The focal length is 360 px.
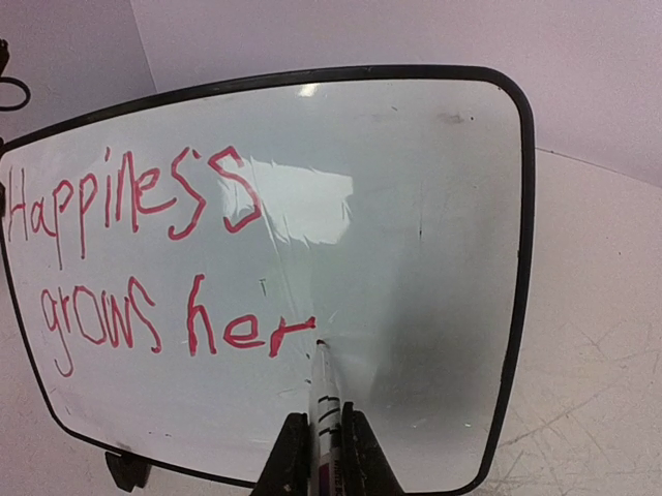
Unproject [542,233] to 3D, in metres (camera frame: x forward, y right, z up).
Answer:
(0.326, 0.229, 0.017)

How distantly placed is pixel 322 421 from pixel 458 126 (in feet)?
0.35

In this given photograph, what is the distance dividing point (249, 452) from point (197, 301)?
3.47 inches

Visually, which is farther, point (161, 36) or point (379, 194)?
point (161, 36)

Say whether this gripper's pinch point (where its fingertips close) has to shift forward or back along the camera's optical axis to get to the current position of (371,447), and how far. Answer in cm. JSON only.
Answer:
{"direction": "back", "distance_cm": 2.2}

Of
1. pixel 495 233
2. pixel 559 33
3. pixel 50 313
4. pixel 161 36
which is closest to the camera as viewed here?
pixel 495 233

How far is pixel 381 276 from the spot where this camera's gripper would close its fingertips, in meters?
0.06

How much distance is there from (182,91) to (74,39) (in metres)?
0.68

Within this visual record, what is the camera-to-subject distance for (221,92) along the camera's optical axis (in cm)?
12.9

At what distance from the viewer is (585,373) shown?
217 mm

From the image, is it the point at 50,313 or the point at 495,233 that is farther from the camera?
the point at 50,313

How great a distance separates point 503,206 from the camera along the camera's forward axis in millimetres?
122

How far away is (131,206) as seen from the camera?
145 millimetres

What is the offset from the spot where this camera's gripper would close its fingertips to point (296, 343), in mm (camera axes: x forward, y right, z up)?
(53, -14, 11)

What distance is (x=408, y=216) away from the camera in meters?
0.13

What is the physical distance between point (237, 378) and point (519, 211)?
14.1cm

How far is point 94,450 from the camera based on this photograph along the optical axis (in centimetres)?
20.8

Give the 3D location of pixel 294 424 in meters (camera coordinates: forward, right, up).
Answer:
(0.083, -0.008, -0.044)

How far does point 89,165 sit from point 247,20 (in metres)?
0.53

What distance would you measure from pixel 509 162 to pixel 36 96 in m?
0.76

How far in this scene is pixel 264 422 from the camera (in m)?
0.16

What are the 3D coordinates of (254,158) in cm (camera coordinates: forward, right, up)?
(13.3, -2.7, 3.5)

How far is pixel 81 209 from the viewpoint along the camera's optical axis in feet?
0.49

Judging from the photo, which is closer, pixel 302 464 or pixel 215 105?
pixel 302 464

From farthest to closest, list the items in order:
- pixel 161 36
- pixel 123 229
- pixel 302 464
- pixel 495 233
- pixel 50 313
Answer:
pixel 161 36
pixel 50 313
pixel 123 229
pixel 495 233
pixel 302 464

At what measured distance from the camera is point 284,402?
154 millimetres

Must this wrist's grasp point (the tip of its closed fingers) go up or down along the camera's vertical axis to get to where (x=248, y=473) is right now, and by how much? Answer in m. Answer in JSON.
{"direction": "down", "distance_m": 0.076}
